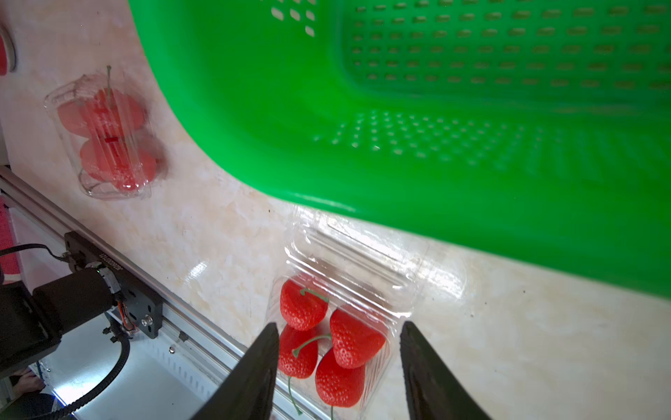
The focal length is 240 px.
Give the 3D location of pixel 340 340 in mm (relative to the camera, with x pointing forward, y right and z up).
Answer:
(166, 4, -89)

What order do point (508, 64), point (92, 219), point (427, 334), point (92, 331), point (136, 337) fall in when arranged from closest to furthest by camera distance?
point (508, 64) < point (427, 334) < point (92, 219) < point (136, 337) < point (92, 331)

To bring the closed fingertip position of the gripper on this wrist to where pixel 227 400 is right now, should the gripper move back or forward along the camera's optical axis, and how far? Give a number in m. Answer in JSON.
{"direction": "back", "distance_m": 0.033}

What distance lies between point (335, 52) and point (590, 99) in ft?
0.447

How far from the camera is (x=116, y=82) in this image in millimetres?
238

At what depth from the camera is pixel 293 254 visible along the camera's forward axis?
205mm

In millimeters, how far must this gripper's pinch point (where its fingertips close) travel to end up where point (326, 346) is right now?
121

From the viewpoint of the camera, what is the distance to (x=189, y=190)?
0.235 metres

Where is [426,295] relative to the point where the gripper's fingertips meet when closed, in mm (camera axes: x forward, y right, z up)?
(74, 65, -10)

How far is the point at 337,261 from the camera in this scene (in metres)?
0.191

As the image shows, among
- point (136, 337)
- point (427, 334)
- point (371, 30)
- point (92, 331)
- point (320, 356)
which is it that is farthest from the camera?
point (92, 331)

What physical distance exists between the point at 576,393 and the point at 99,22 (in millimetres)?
477

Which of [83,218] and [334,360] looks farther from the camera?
[83,218]

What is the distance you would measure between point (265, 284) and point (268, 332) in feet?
0.482

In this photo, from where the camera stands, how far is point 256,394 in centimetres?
7.8

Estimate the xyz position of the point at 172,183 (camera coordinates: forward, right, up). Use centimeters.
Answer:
(24.1, -16.7, 2.1)

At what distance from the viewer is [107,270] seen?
31.2 centimetres

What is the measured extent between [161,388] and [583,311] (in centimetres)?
51.5

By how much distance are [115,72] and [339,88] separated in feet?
0.802

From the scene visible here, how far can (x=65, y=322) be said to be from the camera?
27.6cm

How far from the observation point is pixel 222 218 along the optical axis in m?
0.227

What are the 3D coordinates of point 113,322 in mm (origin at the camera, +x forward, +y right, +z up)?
(365, -347, -170)

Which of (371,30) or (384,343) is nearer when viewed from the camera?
(371,30)

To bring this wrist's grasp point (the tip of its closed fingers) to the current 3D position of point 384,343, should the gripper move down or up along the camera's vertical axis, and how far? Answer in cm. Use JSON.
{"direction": "down", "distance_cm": 5.5}

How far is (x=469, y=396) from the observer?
0.064 meters

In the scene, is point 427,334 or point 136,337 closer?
point 427,334
